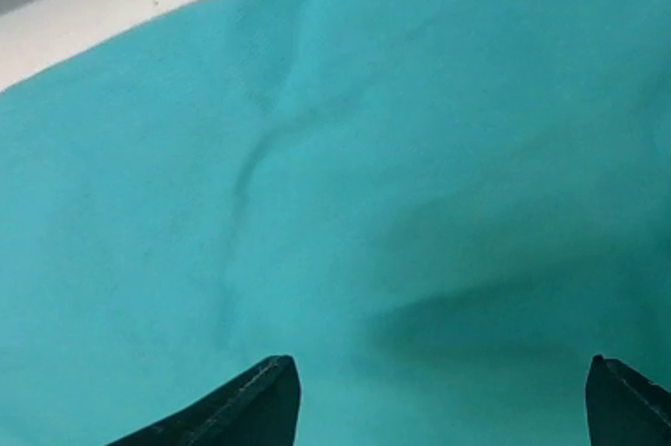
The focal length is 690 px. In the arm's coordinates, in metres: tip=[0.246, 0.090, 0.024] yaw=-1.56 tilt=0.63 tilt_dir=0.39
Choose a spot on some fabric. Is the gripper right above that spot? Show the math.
Fabric: at (659, 115)
Spot straight below the gripper: (462, 340)
Offset right in the image ≈ 0.043 m
Offset up in the image ≈ 0.054 m
Image right, in the arm's axes = (cos(yaw), sin(yaw)) = (cos(-1.56), sin(-1.56)) = (0.011, -1.000)
Image up, in the arm's axes = (-sin(yaw), cos(yaw)) = (1.000, 0.011)
Move = offset right × image right + offset up × image up = 0.043 × (0.011, -1.000) + 0.054 × (1.000, 0.011) = (0.054, -0.042) m
New position = tip + move = (0.246, 0.090) + (0.054, -0.042) = (0.300, 0.048) m
Distance to move = √(0.054² + (-0.042)²) = 0.068 m
Lined up (within 0.02 m)? 0.068 ≥ 0.02, so no
